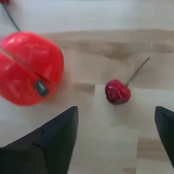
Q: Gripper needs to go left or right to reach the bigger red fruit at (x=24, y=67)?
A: left
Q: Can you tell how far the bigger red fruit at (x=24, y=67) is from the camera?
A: 11.2 cm
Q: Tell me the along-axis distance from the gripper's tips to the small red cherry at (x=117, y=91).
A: 2.7 cm
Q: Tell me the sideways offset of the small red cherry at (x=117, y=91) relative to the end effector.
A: 0.1 cm to the left
